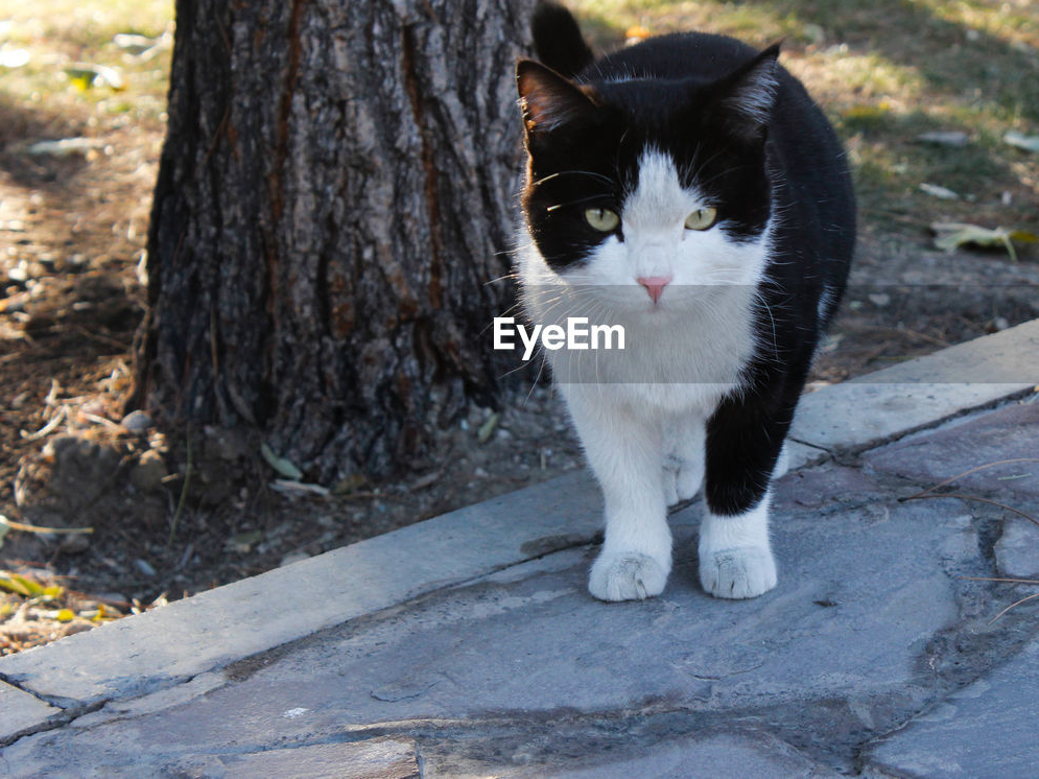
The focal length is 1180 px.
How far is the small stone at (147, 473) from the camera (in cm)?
282.2
